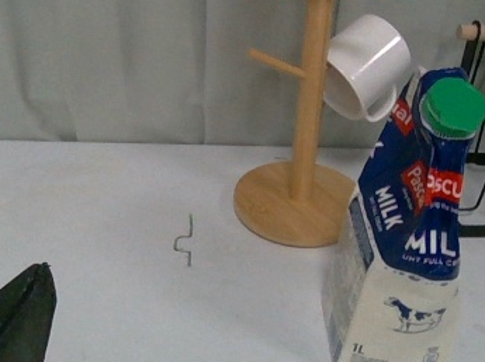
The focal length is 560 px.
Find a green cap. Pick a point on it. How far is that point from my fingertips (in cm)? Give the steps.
Where the fingertips would meet: pixel (271, 269), depth ≈ 10.2 cm
Green cap: pixel (454, 107), depth ≈ 28.4 cm
Ahead = object depth - fingertip depth = 28.4 - 10.2 = 18.2 cm
Right of the fingertips ≈ 10.9 cm
Down from the fingertips ≈ -4.4 cm
Distance = √(ahead² + right² + down²) = √(18.2² + 10.9² + (-4.4)²) = 21.7 cm
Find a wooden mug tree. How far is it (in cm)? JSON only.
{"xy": [293, 202], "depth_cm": 52.5}
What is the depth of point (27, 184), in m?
0.570
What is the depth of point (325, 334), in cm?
41.2
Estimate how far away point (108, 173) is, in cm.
58.9
